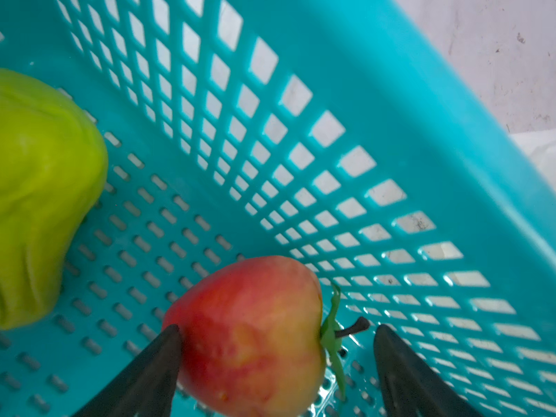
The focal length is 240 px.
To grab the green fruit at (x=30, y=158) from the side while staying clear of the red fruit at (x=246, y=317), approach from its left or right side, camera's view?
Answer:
Left.
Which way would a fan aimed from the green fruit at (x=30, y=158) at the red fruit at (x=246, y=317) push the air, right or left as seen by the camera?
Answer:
Right.
